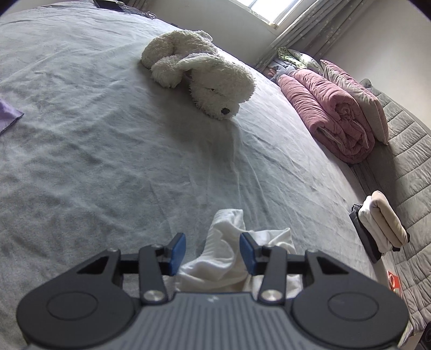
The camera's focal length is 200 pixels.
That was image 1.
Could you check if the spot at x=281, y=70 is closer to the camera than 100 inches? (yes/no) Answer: yes
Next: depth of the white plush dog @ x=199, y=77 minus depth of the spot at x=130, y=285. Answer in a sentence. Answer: The depth of the white plush dog @ x=199, y=77 exceeds that of the spot at x=130, y=285 by 8.0 inches.
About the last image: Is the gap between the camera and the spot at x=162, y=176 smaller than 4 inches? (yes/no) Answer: no
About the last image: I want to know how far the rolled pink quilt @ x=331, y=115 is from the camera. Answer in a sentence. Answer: Looking through the camera, the rolled pink quilt @ x=331, y=115 is about 33.7 inches away.
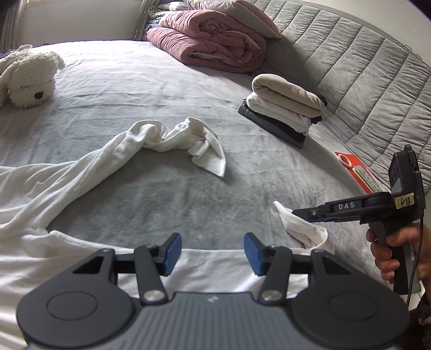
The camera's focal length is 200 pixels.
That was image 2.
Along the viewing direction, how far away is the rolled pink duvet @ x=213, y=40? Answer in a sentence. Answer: The estimated depth of the rolled pink duvet @ x=213, y=40 from the camera is 31.2 inches.
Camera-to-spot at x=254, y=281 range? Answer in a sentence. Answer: The camera is separated from the spot at x=254, y=281 by 7.6 inches.
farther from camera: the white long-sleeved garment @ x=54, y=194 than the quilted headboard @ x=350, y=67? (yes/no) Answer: no
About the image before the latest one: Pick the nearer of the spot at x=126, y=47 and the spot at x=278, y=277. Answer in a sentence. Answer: The nearer to the camera, of the spot at x=126, y=47 and the spot at x=278, y=277, is the spot at x=278, y=277.
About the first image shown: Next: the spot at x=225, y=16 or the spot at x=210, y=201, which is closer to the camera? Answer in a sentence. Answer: Between the spot at x=225, y=16 and the spot at x=210, y=201, the one more in the foreground is the spot at x=210, y=201.
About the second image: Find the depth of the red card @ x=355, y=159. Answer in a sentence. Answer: Measured from the camera, the red card @ x=355, y=159 is 24.3 inches away.
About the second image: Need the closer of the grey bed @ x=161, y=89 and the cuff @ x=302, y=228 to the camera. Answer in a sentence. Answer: Comparing how far the grey bed @ x=161, y=89 and the cuff @ x=302, y=228 are from the camera, the nearer is the cuff.
